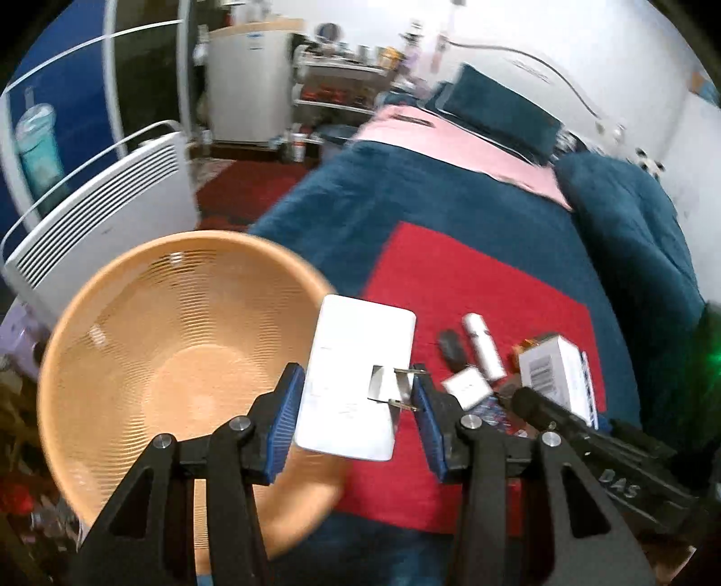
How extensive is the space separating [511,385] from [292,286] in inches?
11.04

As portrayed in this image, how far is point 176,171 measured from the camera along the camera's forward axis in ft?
2.39

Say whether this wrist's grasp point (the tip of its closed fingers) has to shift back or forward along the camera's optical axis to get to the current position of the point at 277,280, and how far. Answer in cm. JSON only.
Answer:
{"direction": "forward", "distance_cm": 9.3}

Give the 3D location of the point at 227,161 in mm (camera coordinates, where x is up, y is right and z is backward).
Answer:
(893, -843, -1465)

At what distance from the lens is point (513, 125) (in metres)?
0.98

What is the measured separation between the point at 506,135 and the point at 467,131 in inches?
7.93

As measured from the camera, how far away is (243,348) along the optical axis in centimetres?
26.1

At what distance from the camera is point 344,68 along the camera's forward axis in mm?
1082

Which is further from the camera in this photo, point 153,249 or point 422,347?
point 422,347

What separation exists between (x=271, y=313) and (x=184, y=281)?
0.327 ft

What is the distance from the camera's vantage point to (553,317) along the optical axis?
1.329 ft

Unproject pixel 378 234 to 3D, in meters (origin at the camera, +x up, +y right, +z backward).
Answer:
(0.105, 0.030, -0.428)

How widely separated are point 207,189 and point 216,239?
4.479 feet

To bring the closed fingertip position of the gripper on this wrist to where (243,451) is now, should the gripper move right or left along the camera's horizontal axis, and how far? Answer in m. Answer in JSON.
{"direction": "left", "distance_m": 0.032}

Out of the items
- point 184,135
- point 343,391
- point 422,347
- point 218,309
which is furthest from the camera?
point 184,135

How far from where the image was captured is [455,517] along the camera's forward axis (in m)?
0.20

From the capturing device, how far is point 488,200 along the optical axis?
0.63 meters

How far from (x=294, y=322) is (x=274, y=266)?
0.162 ft

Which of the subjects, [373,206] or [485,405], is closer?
[485,405]

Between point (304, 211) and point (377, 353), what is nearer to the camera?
point (377, 353)

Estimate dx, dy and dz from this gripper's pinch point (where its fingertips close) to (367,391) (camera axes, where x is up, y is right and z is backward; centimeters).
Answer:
(0.2, 0.3, 3.3)

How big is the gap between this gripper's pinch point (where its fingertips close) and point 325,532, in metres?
0.17

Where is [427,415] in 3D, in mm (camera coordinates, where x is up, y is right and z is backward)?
(-36, 22, -82)

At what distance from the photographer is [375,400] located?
0.10 metres

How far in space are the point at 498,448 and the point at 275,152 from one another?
1749 millimetres

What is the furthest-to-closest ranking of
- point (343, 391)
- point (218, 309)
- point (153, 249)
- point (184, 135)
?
point (184, 135) > point (218, 309) > point (153, 249) > point (343, 391)

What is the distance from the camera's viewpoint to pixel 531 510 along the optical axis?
4.6 centimetres
